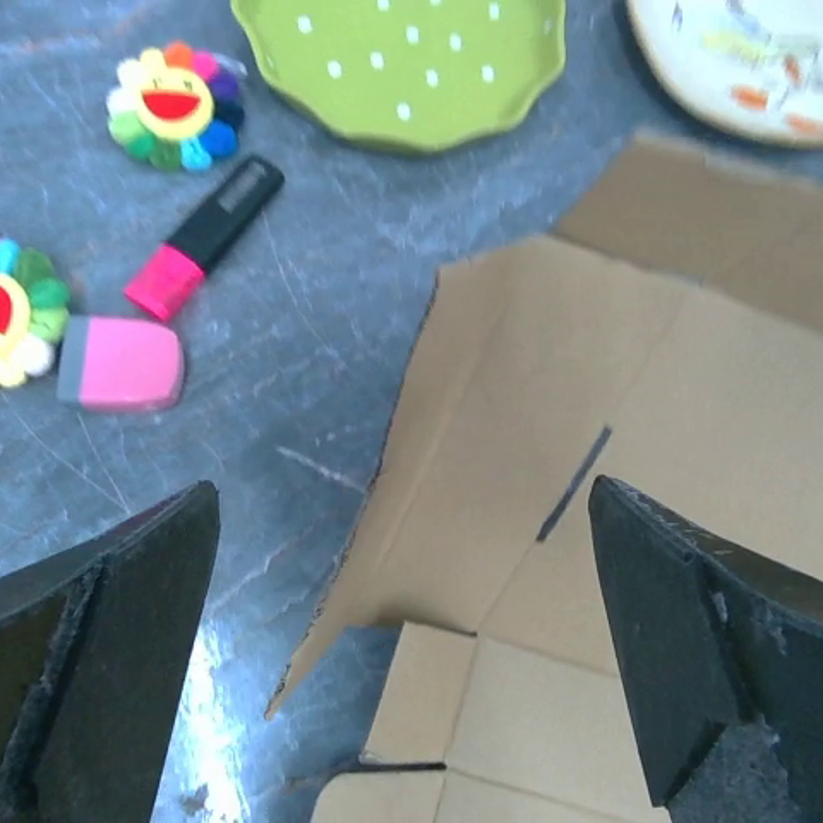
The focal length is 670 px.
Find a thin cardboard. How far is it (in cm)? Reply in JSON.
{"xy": [722, 386], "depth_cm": 23.7}
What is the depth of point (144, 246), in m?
0.350
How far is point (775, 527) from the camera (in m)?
0.263
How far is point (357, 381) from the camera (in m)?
0.348
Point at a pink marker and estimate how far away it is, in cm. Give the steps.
Pixel: (179, 266)
Edges: (186, 219), (225, 253)
Size in pixels = √((225 − 186)² + (253 − 219)²) = 52 px
Real size ≈ 2.6 cm
Depth = focal length × real size / size in pixels = 670 × 2.6 / 52 = 33.5 cm
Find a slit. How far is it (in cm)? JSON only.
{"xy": [551, 522], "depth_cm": 27.7}
